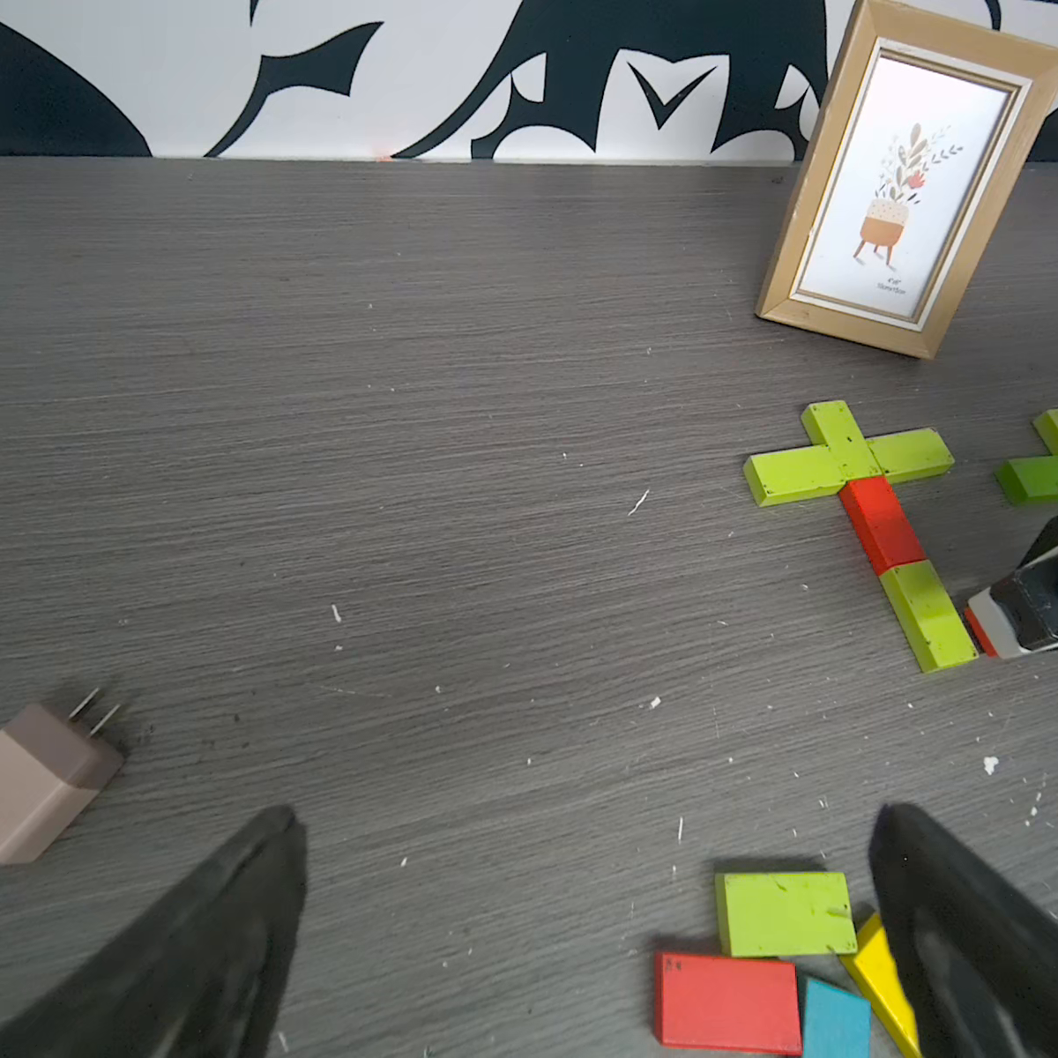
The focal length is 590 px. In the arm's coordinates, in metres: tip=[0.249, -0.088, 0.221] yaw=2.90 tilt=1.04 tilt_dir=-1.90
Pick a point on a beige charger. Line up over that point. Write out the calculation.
Beige charger: at (27, 785)
Spot straight below the gripper: (512, 889)
Offset right in the image ≈ -0.201 m
Offset up in the image ≈ 0.034 m
Image right, in the arm's axes = (cos(yaw), sin(yaw)) = (cos(2.90), sin(2.90)) = (-0.971, 0.239)
Image up, in the arm's axes = (-sin(yaw), cos(yaw)) = (-0.239, -0.971)
Move = offset right × image right + offset up × image up = -0.201 × (-0.971, 0.239) + 0.034 × (-0.239, -0.971) = (0.187, -0.081) m
Goal = tip + move = (0.249, -0.088) + (0.187, -0.081) = (0.436, -0.169) m
Length of the move = √(0.187² + (-0.081)²) = 0.204 m
Lined up before moving (within 0.02 m)? 0.204 ≥ 0.02, so no
